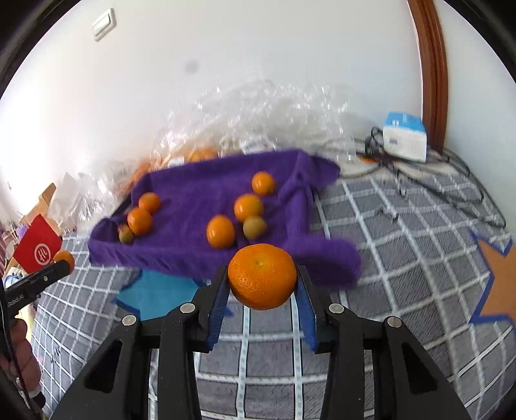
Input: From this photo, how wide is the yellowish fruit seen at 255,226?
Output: approx. 1.0 inches
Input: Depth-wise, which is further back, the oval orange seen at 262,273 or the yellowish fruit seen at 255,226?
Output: the yellowish fruit
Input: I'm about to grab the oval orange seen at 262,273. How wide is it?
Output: approx. 1.5 inches
